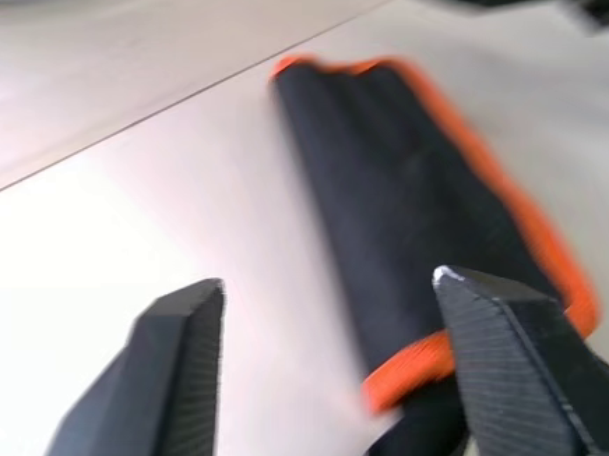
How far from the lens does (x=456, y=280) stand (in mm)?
94

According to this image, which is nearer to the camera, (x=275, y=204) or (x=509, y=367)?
(x=509, y=367)

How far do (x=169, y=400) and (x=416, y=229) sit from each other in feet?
0.44

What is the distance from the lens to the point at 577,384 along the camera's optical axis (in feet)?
0.21

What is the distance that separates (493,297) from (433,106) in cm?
18.3

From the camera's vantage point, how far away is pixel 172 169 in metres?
0.22

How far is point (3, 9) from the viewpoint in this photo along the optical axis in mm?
314

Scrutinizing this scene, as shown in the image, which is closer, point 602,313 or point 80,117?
point 602,313

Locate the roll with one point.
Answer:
(425, 254)

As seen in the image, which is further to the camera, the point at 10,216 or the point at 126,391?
the point at 10,216

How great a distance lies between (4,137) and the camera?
230mm

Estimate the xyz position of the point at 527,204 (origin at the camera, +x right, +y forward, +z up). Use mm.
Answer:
(84, 210, 9)

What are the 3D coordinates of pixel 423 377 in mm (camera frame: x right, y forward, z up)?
(32, 148, -40)

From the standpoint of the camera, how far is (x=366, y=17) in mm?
344

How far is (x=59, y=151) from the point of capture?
226mm

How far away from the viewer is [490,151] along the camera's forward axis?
253 millimetres

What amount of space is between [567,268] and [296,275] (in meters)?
0.09
